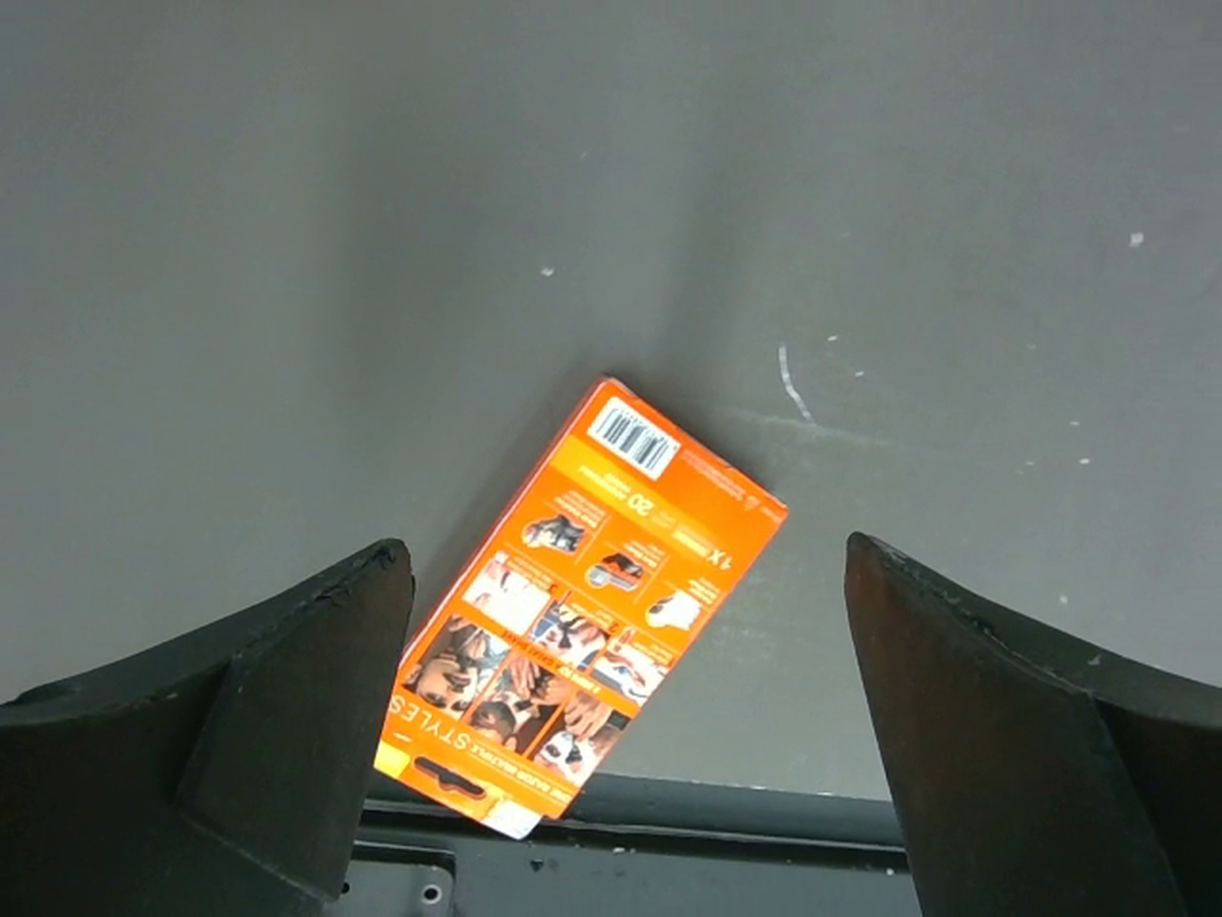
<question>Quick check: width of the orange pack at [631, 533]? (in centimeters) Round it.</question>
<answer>About 10 centimeters.</answer>
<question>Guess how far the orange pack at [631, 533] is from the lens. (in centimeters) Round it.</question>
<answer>I'd estimate 31 centimeters.</answer>
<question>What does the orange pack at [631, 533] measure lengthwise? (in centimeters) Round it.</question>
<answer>It measures roughly 20 centimeters.</answer>
